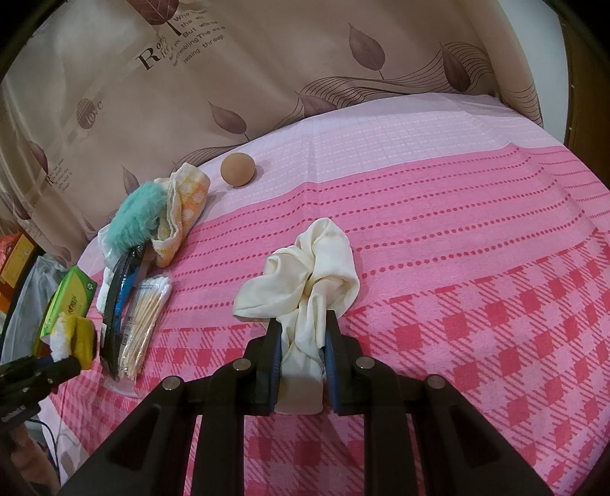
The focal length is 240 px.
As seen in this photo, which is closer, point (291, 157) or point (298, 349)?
point (298, 349)

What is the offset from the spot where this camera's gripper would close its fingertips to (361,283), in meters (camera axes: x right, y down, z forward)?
(0.033, -0.021, 0.006)

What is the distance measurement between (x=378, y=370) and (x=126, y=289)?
0.220m

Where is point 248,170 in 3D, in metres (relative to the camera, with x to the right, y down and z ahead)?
(-0.067, -0.104, 0.265)

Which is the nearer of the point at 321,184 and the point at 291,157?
the point at 321,184

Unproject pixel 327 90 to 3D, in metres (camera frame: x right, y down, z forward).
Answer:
(0.038, -0.273, 0.316)

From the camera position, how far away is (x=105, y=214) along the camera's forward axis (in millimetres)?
474

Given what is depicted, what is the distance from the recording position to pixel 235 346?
138 mm

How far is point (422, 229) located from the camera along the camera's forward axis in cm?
14.3

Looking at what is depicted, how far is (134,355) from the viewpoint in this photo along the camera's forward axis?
146 mm

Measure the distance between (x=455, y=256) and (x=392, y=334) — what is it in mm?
62

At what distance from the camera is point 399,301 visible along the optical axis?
119mm

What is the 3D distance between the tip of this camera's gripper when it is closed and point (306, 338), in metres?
0.029

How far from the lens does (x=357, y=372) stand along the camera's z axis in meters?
0.073

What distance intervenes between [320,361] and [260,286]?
4.5cm

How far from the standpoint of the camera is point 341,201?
18.9cm

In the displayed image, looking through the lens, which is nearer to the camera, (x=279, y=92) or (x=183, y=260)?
(x=183, y=260)

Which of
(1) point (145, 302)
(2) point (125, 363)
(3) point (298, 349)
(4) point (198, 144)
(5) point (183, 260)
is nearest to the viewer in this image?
(3) point (298, 349)

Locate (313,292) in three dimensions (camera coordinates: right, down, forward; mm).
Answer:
(4, 16, 110)

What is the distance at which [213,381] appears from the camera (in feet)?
0.223

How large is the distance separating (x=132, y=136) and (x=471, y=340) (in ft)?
1.911

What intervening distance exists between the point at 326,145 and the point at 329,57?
18.0cm

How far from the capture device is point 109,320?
16.3cm

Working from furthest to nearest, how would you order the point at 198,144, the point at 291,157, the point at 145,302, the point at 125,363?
the point at 198,144, the point at 291,157, the point at 145,302, the point at 125,363

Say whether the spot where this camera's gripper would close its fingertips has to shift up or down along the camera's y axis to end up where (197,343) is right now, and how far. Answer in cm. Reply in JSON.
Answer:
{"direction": "down", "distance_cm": 2.5}

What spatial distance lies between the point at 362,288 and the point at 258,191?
0.172 meters

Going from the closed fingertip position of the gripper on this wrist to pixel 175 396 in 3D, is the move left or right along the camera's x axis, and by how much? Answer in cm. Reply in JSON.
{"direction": "left", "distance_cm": 4.3}
